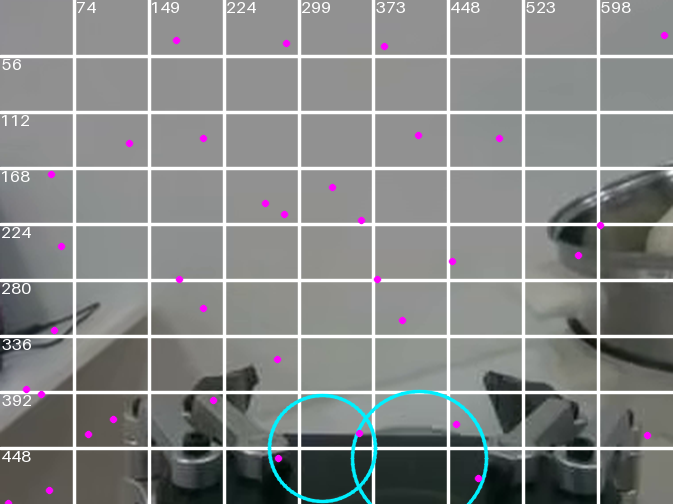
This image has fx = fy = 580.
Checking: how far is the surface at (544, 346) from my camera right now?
75.0 cm, roughly.
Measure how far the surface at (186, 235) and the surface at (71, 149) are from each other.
Estimated: 19.0 cm.
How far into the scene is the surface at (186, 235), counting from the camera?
It's about 78.9 cm away.
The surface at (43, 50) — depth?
Depth: 75.0 cm.
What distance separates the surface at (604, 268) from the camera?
33.9 cm or so.
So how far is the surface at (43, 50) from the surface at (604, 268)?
72.8 cm or so.
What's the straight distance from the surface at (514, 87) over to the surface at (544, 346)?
Just about 32.9 cm.
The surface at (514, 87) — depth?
That's 69.3 cm.
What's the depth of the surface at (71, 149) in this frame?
I'd estimate 77.8 cm.
